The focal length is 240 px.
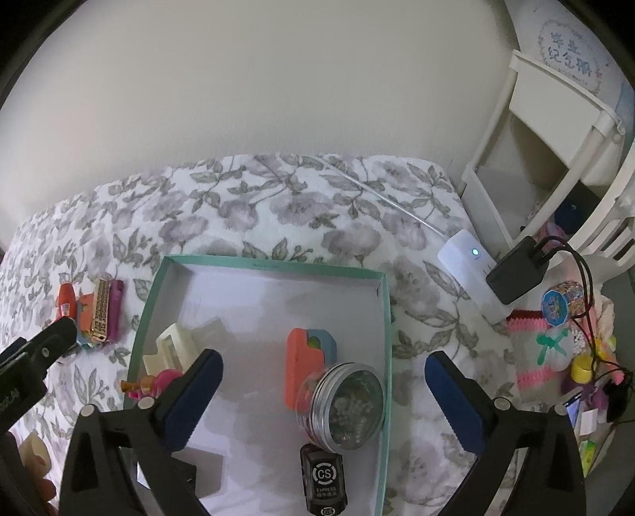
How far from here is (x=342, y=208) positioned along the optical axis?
29.1 centimetres

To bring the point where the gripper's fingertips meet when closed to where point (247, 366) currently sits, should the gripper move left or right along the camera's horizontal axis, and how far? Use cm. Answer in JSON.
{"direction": "left", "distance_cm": 6.6}

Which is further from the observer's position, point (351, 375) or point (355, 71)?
point (355, 71)

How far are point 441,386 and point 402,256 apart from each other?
0.639 feet

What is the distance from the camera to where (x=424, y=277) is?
0.251m

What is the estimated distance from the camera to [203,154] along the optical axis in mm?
340

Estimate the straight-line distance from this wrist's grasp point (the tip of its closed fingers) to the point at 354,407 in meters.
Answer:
0.056

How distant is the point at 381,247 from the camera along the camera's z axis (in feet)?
0.872

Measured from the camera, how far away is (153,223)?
0.268 m

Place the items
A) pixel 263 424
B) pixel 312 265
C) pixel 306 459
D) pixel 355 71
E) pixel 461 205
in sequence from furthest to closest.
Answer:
pixel 461 205 → pixel 355 71 → pixel 312 265 → pixel 263 424 → pixel 306 459

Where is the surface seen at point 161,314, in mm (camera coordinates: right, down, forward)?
(-161, 35, 207)

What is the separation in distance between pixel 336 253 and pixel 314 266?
0.156ft

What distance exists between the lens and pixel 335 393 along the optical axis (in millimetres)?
143

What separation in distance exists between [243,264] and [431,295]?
0.636 feet

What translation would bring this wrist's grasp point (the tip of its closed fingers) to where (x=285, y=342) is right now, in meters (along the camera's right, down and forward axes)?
(-0.033, 0.019, 0.079)

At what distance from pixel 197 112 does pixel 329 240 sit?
0.297m

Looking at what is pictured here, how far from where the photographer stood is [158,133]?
29.1 cm

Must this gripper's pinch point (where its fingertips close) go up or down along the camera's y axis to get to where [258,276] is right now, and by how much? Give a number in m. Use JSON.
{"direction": "up", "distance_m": 0.039}

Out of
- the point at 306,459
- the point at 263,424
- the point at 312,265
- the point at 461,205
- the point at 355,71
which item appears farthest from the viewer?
the point at 461,205

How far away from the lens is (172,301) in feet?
0.723

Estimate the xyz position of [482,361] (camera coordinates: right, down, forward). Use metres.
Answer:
(0.169, 0.086, 0.206)

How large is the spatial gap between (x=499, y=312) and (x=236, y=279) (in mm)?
282

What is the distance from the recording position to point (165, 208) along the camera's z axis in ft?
0.930

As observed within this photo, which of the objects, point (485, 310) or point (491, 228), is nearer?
point (485, 310)

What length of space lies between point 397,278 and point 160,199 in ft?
1.130

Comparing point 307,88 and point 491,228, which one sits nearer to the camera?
point 307,88

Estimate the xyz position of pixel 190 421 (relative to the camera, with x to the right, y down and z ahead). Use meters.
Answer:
(-0.049, 0.053, 0.070)
